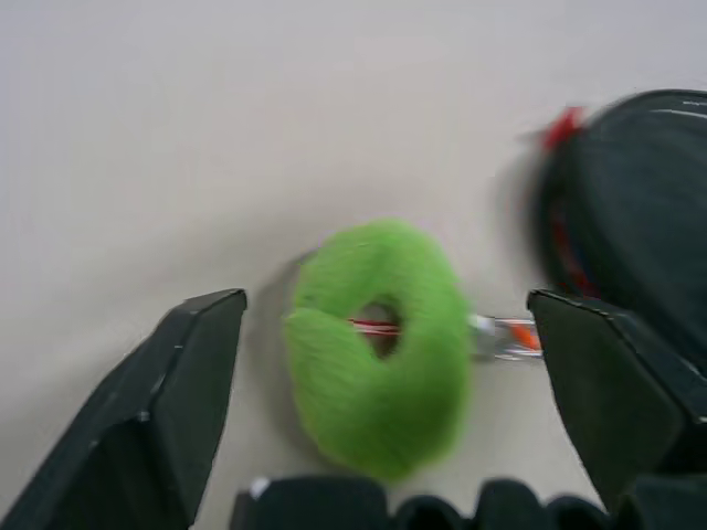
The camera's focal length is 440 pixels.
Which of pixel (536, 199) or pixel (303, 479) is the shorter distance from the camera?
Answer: Looks like pixel (303, 479).
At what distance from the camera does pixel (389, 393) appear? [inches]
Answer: I'd estimate 4.3 inches.
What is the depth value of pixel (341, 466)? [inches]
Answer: It's 4.6 inches away.
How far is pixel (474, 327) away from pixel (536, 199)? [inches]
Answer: roughly 2.7 inches
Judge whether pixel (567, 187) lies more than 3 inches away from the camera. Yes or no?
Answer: Yes.
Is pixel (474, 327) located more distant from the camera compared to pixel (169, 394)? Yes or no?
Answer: Yes.
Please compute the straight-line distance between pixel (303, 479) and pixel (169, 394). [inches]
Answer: It comes to 0.9 inches.
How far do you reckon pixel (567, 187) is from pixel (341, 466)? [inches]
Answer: Approximately 5.0 inches.
